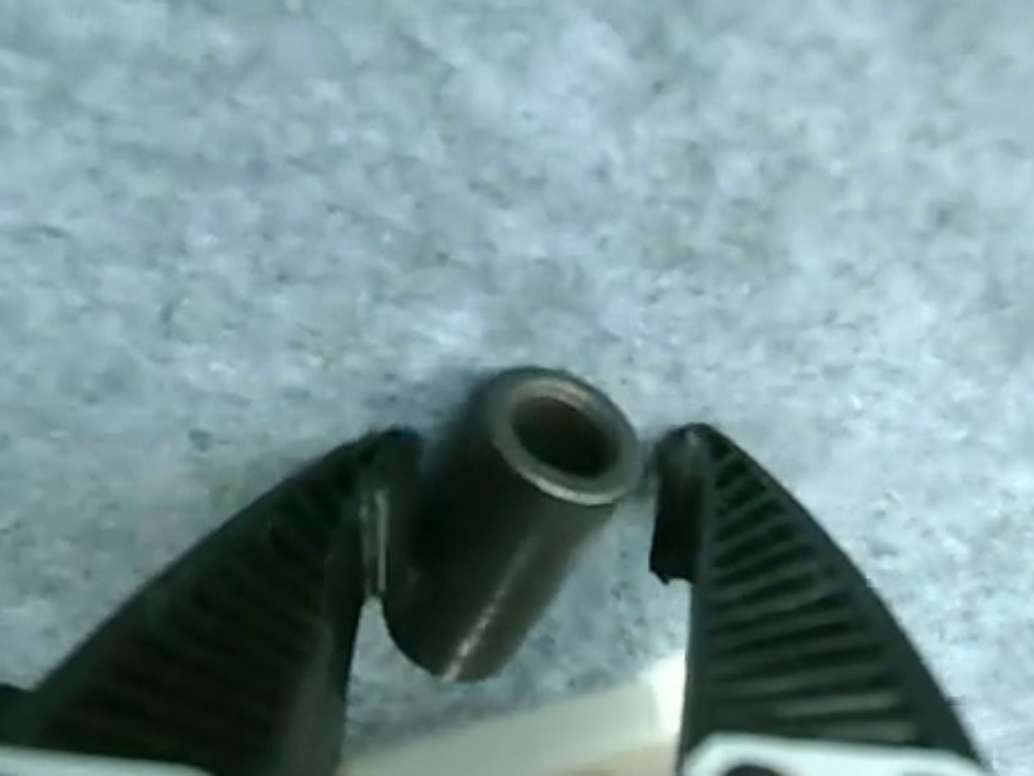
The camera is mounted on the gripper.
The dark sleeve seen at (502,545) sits 10 cm from the camera.
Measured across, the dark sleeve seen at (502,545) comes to 2 cm.
